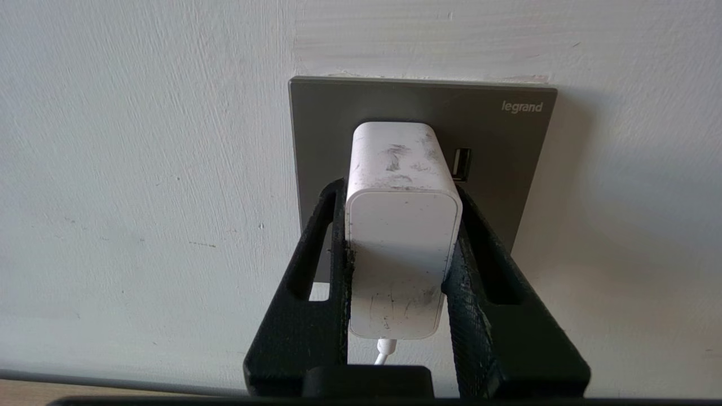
Between the dark grey wall socket at (507, 157) and the white adapter at (401, 226), the lens is nearest to the white adapter.
The camera is separated from the point at (97, 338) by 8 inches.
In this image, the depth of the point at (141, 339) is roughly 8 inches.
Between the point at (541, 272) and the point at (268, 385), the one closer to the camera is the point at (268, 385).
The depth of the point at (222, 288) is 7 inches.
